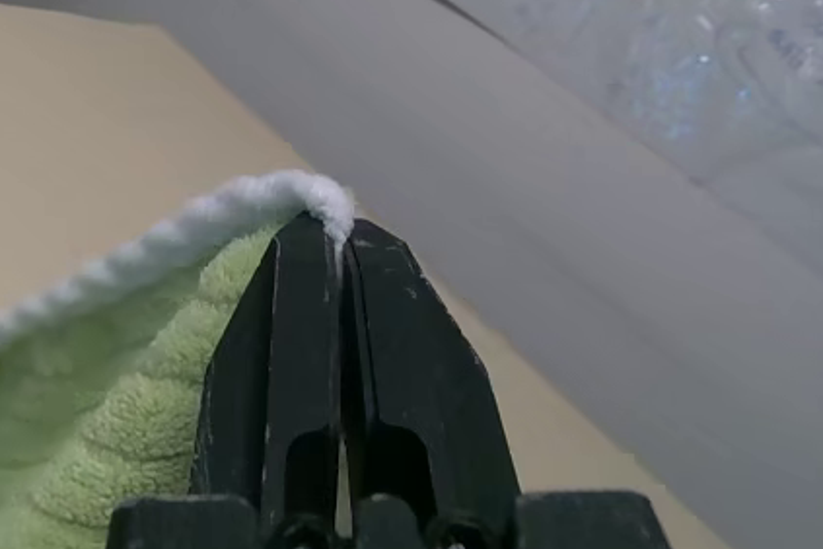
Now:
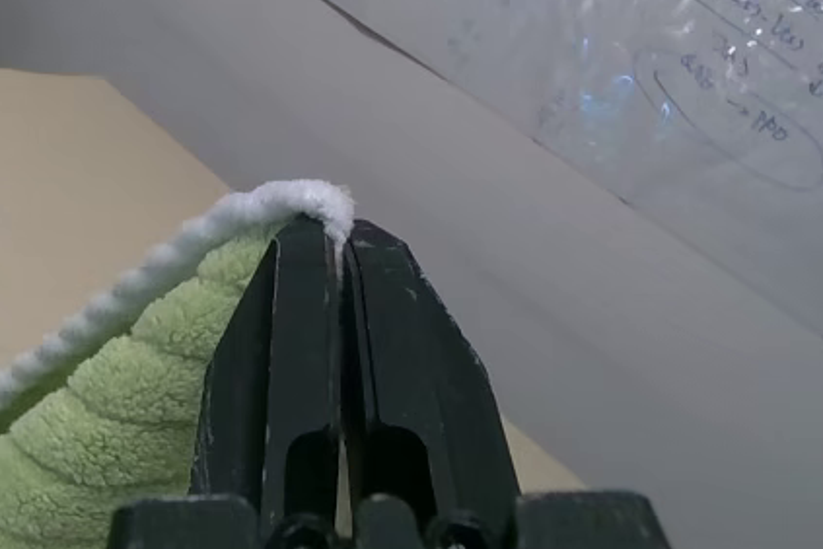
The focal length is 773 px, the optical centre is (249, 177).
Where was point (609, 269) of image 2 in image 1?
[672, 251]
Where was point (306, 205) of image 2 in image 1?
moved
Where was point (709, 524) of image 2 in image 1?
[759, 519]
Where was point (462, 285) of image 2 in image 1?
[515, 259]
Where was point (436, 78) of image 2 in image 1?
[502, 45]
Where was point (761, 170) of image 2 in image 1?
out of view
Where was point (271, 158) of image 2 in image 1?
[325, 120]
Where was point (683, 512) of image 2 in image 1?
[733, 505]
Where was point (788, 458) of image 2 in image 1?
out of view
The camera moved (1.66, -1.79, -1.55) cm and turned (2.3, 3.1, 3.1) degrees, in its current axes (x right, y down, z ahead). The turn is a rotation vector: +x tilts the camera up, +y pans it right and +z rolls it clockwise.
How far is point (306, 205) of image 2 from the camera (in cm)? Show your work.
In image 1: it moved, so can't triangulate
Depth ≈ 13.0 cm
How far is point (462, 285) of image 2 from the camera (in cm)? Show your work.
In image 1: (515, 259)
Lens distortion: small
Without the rotation = (515, 259) rotated by (-2.3, -3.1, -3.1) degrees = (475, 276)
Shift in x = 475 − 462 = 13 px
Pixels from centre = 475 − 249 = 226 px
Depth = (focal length × move right − pixels from centre × move ahead) ÷ shift = (773 × 1.66 − 226 × (-1.55)) ÷ 13 = (1283.18 − (-350.3)) ÷ 13 = 1633.48 ÷ 13 = 125.7 cm
